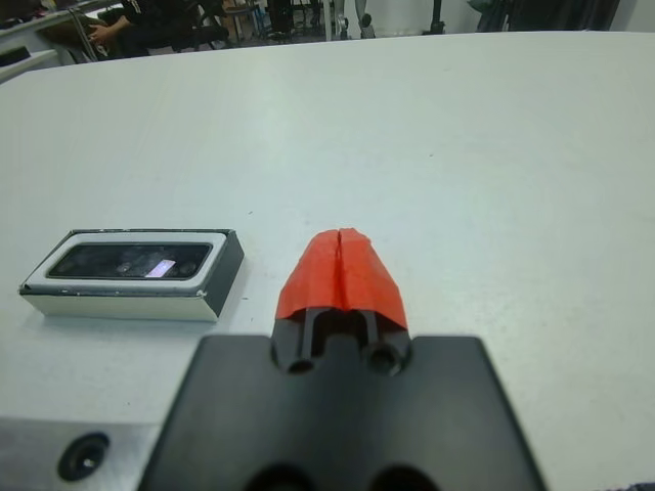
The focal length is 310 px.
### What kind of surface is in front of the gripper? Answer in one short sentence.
It is a plain white tabletop.

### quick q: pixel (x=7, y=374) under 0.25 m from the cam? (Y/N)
Y

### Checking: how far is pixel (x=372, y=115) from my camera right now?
It's 0.306 m away.

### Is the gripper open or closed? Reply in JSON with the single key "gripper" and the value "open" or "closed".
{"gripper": "closed"}

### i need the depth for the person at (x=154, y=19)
1.996 m or so.

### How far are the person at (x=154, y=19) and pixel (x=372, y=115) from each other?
Roughly 2.579 m.

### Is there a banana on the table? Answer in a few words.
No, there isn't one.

